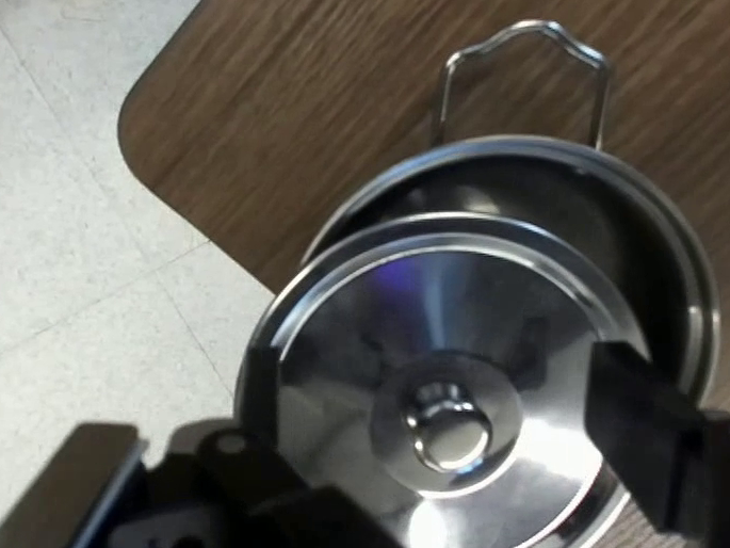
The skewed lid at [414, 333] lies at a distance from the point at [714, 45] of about 99 mm.
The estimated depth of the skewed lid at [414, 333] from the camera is 169 mm.
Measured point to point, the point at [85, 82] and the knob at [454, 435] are 792 mm apart.
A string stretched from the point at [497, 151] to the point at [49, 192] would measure 803 mm.
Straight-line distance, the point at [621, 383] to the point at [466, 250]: 41 mm.
